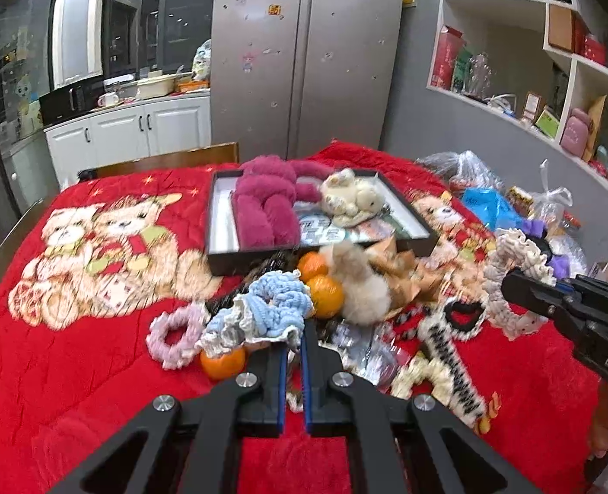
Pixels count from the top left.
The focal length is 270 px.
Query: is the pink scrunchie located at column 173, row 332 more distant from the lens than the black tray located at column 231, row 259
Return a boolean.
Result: False
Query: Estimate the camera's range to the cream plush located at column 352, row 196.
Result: ~39.7 cm.
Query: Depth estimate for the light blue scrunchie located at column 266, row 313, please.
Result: ~10.1 cm.
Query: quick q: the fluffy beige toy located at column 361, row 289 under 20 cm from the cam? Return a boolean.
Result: False
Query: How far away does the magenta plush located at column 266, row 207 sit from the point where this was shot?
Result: ~33.0 cm.
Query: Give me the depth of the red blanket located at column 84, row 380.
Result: ~17.0 cm.
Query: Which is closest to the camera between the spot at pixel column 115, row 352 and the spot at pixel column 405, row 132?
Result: The spot at pixel column 115, row 352.
